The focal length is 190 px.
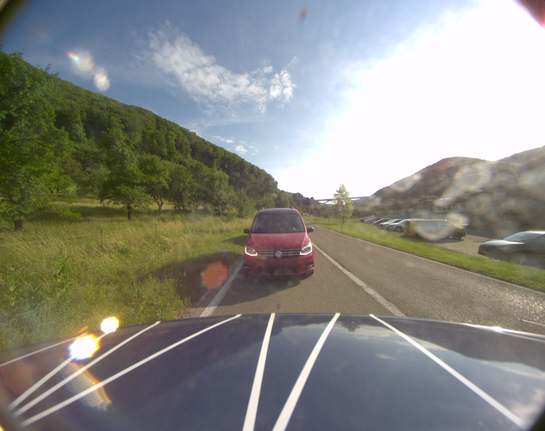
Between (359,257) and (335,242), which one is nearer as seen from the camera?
(359,257)

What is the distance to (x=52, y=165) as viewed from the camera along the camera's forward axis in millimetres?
11234

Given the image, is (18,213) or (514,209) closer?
(18,213)

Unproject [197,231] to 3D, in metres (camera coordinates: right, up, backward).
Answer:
(-6.18, -1.10, -15.53)

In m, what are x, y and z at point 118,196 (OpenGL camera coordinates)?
(-13.77, 1.87, -16.96)

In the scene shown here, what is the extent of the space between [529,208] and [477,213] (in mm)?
11316

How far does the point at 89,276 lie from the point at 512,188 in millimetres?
39072

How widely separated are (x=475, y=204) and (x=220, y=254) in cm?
4061

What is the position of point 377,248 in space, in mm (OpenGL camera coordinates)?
(4949, -1469, -9103)

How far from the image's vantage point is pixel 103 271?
463 centimetres

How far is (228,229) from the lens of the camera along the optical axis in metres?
16.5

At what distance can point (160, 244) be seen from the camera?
10.0m

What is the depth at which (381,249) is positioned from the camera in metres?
8.85

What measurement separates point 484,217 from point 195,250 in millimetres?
35598

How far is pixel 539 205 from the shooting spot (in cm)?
2058

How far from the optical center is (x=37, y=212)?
1151cm

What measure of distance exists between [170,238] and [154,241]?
3.34ft

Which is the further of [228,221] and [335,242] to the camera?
[228,221]

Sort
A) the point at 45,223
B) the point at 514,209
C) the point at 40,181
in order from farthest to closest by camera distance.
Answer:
the point at 514,209
the point at 45,223
the point at 40,181

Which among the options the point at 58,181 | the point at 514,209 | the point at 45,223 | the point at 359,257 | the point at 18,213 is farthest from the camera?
the point at 514,209

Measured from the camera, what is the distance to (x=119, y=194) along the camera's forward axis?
16.8 metres

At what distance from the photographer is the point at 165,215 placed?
2288 cm

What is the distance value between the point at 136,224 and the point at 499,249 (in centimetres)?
2391
